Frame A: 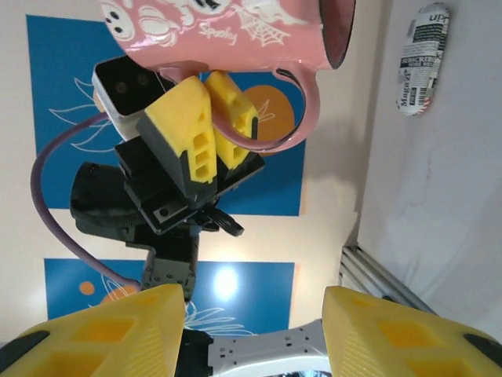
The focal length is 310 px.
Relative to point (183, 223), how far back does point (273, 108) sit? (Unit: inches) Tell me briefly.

It's 16.7 inches deeper.

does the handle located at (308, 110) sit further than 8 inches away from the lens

No.

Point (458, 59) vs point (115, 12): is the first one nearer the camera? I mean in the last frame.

No.

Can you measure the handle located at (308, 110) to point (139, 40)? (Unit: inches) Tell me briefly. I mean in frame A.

Around 3.6 inches, point to point.

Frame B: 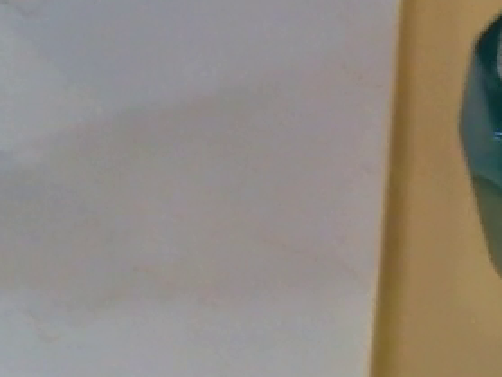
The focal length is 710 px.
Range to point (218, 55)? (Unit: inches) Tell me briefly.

I'd estimate 15.0 inches.

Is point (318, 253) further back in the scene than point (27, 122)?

No.

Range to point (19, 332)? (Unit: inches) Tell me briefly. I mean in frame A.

30.2 inches.

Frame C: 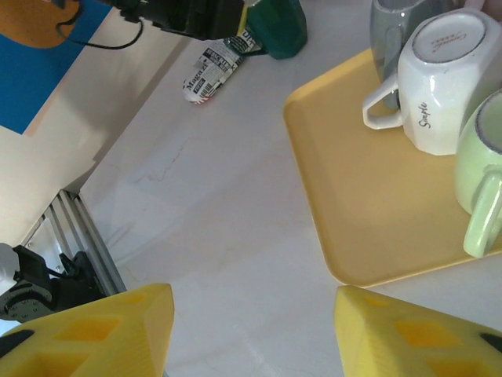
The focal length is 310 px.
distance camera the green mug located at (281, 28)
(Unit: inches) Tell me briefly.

That's 16.0 inches.

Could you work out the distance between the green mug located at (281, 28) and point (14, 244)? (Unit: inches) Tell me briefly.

Looks like 28.9 inches.

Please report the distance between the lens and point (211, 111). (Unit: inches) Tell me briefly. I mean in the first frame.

The camera is 6.8 inches from point (211, 111).

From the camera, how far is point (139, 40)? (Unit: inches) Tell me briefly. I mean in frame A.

Roughly 6.1 inches from the viewpoint.

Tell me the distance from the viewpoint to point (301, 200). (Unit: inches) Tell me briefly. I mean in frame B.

I'd say 12.7 inches.

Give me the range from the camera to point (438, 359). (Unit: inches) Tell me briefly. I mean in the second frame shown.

10.3 inches or so.

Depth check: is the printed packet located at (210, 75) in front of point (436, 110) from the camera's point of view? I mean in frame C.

No.

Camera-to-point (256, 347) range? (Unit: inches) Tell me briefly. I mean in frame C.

Estimated at 13.0 inches.

